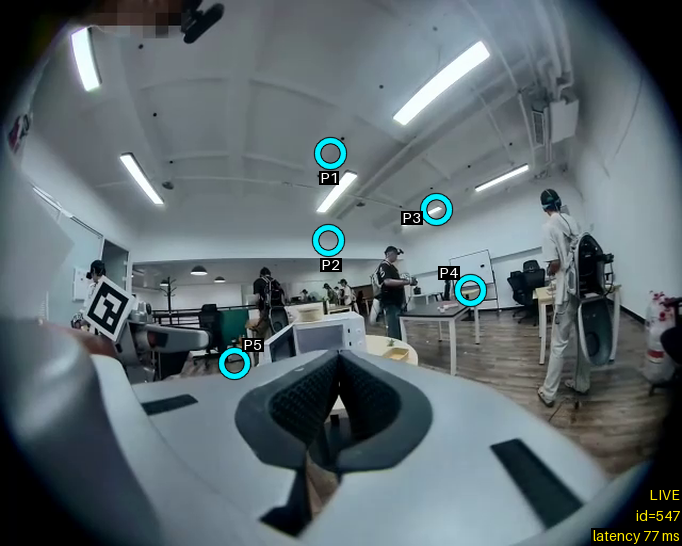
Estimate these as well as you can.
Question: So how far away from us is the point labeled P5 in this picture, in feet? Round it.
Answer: 8

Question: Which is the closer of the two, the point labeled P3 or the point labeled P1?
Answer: point labeled P1

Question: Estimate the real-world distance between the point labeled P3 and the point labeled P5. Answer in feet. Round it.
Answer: 18

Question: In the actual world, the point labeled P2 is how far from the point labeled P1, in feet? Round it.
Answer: 8

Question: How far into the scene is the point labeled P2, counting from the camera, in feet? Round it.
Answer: 15

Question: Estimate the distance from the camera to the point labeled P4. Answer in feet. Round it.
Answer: 13

